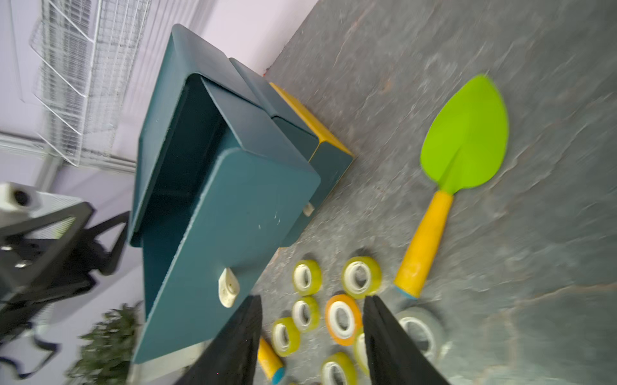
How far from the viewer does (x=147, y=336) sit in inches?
5.95

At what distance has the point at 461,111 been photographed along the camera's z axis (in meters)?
0.223

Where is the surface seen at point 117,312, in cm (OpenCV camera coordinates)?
(-43.9, 26.8, 49.4)

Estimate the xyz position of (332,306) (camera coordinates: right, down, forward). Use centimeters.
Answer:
(3.1, 15.1, 29.2)

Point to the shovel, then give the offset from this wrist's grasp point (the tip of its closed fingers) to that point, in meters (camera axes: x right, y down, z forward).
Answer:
(468, 140), offset (0.159, -0.095, 0.123)

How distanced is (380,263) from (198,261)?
0.684 ft

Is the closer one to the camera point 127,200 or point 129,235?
point 129,235

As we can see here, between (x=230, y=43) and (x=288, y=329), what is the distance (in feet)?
1.904

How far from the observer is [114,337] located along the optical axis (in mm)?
454

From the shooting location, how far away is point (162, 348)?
0.169 m

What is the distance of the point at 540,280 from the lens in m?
0.172

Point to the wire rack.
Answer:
(76,83)

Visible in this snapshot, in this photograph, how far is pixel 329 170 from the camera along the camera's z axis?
295 millimetres

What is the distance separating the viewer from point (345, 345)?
27.2cm

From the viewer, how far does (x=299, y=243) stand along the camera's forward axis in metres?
0.366

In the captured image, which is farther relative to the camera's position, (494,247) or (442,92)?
(442,92)

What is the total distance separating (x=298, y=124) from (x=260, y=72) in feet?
1.444

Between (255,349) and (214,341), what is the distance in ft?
0.092

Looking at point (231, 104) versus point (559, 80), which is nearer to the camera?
point (231, 104)
